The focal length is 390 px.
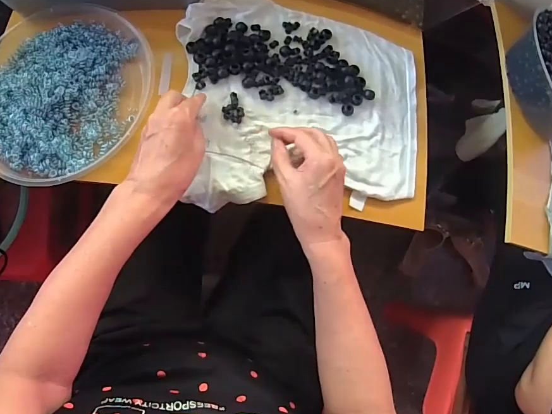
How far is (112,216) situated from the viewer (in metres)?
0.332

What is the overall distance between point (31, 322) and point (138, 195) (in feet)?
0.501

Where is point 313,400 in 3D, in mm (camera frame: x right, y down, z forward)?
(51, 238, 442)

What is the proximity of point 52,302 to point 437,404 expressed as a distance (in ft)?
2.484

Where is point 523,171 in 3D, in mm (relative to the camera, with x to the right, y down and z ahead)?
(382, -68, 515)

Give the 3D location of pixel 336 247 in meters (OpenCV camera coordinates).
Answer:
(0.063, 0.041, 0.400)

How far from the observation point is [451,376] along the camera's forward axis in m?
0.705

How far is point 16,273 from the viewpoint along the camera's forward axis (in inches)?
22.33

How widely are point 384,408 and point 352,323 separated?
0.351 ft

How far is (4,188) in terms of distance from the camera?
0.587 metres

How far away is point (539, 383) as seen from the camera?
0.415m

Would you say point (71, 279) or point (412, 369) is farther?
point (412, 369)

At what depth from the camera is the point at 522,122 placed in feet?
1.730

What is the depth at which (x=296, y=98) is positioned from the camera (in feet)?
1.564

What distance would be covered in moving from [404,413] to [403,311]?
32.9cm

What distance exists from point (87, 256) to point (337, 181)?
0.254 m

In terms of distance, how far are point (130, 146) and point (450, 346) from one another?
2.432ft

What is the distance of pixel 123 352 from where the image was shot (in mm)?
392

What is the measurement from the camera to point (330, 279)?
394mm
